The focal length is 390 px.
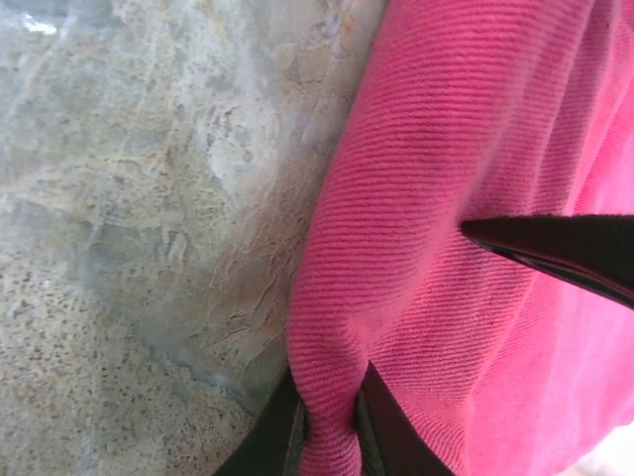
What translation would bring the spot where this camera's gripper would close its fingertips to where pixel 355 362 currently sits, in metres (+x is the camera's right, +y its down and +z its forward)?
(0.005, -0.009, -0.014)

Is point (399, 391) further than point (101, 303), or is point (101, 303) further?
point (399, 391)

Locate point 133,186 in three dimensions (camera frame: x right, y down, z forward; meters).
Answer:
(-0.032, -0.009, 0.065)

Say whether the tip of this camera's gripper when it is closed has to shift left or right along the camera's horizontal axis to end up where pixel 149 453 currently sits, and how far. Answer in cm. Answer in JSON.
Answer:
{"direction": "left", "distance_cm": 3.7}

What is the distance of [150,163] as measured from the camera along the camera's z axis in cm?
6.6

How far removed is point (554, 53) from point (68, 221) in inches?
4.53

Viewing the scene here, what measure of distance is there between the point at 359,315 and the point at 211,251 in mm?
34

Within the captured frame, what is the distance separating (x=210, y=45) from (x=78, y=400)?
66mm

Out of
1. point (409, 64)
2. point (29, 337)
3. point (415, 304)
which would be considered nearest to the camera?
point (29, 337)

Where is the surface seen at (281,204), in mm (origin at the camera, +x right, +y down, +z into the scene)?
(-9, -7, 85)

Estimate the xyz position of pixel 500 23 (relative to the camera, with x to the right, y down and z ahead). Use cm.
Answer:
(3.9, -4.7, 8.4)

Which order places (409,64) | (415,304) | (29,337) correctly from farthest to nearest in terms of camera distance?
(415,304) → (409,64) → (29,337)

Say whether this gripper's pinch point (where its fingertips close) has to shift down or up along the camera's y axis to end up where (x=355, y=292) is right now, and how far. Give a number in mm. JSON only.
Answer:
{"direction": "up", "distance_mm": 24}

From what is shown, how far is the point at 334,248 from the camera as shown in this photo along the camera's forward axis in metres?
0.08

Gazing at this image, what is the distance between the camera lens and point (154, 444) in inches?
3.14

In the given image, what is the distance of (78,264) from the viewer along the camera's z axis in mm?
63

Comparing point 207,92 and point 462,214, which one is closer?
point 207,92

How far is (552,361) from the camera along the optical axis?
165mm

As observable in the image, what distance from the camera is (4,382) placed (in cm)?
6.0

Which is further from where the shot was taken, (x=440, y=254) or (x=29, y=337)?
(x=440, y=254)

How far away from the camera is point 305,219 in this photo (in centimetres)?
9.0

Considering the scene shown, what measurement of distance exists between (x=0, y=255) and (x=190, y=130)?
3.4cm

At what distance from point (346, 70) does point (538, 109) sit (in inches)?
2.11

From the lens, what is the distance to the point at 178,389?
80 millimetres

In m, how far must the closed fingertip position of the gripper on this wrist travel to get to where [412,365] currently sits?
0.03

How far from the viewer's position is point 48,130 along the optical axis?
0.06 meters

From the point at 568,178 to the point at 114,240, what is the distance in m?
0.13
